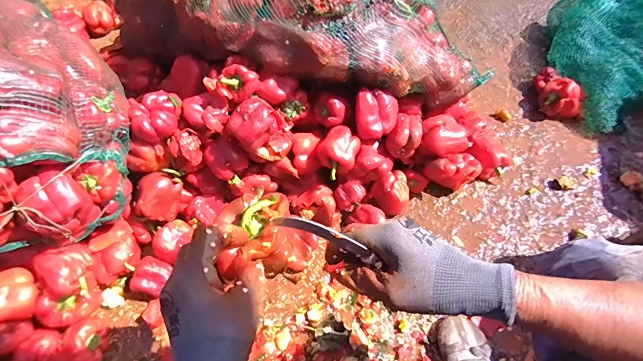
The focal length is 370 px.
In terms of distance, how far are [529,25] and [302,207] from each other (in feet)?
3.041

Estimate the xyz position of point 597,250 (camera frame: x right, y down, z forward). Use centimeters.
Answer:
(27.6, 7.1, 37.1)

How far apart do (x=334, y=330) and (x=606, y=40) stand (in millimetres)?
956

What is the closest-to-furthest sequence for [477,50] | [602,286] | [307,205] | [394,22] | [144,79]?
[602,286]
[394,22]
[307,205]
[144,79]
[477,50]

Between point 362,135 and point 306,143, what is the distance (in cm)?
12.0

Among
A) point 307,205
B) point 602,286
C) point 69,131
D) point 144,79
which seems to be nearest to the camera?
point 602,286

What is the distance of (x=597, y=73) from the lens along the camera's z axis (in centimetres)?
91.2

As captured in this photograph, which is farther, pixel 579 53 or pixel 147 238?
pixel 579 53

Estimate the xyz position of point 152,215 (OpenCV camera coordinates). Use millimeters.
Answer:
(-340, 70, 748)

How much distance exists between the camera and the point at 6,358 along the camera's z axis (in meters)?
0.697

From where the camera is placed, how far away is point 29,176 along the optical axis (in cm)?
59.0

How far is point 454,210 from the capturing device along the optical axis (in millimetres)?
833

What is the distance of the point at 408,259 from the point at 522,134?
0.787m

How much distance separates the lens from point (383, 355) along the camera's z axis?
691 mm

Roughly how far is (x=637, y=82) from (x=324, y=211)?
839 millimetres

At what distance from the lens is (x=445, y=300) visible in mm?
289

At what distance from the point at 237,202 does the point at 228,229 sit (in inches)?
2.12

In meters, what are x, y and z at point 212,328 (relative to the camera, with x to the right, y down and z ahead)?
(-0.084, 0.114, 0.286)

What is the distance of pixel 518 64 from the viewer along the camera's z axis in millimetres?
1047

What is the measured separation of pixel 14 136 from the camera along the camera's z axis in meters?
0.517

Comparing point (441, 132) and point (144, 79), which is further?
point (144, 79)

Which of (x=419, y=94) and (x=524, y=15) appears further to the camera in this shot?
(x=524, y=15)

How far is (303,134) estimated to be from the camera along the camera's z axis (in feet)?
2.585
